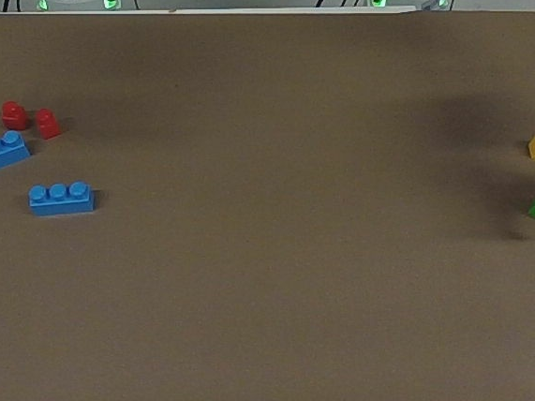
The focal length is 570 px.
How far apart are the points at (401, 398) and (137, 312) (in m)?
0.400
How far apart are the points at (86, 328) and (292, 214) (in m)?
0.368
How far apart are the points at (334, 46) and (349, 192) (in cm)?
34.5
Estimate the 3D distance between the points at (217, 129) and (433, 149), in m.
0.396
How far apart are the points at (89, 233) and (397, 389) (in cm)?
52.7
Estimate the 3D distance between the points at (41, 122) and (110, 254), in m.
0.279
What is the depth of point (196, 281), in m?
0.899
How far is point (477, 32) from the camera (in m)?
1.212
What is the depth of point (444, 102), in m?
1.105
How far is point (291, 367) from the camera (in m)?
0.828
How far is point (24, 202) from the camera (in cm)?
96.1
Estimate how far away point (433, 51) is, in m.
1.178
